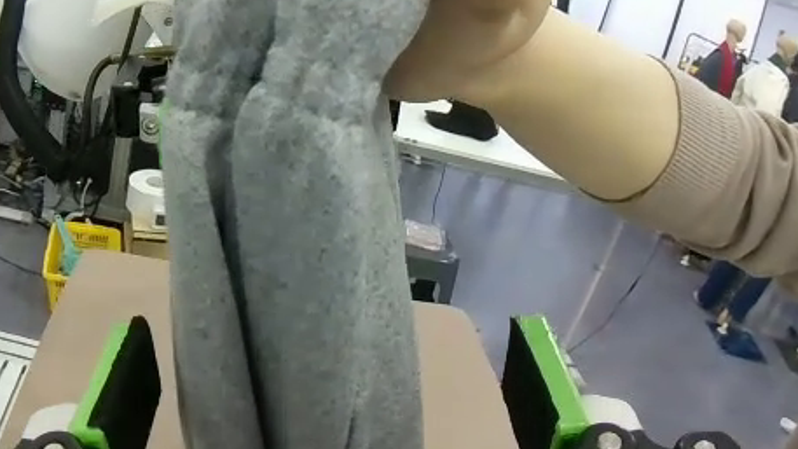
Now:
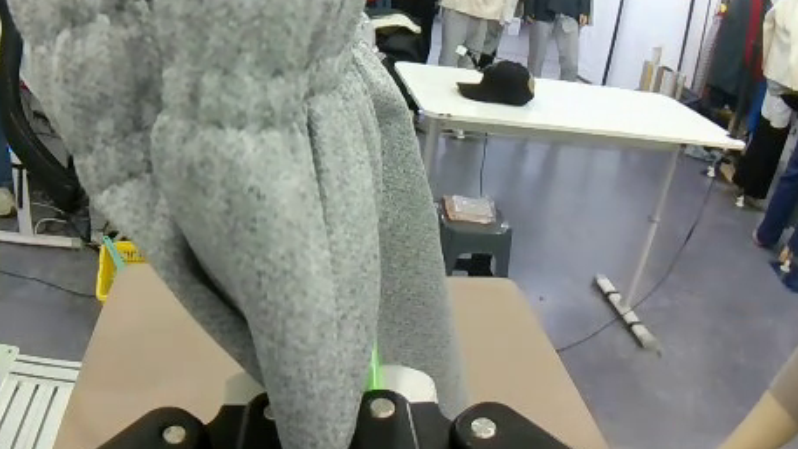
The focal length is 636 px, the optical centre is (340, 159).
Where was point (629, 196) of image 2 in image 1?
[576, 241]
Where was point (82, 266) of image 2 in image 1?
[30, 241]
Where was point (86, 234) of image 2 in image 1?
[37, 210]
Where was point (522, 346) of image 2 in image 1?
[468, 375]
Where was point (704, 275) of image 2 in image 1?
[641, 327]
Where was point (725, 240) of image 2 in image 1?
[666, 296]
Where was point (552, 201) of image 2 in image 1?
[500, 237]
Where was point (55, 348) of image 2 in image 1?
out of view
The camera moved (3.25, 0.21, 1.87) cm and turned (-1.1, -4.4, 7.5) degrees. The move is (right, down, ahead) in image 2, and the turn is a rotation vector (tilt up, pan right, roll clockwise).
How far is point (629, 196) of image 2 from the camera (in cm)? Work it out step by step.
Match in image 1: (576, 241)
Lens distortion: too large to triangulate
Depth by eye ~ 354.1 cm
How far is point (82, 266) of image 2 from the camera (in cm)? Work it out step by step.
Match in image 1: (30, 241)
Lens distortion: too large to triangulate
Depth by eye ~ 233.7 cm
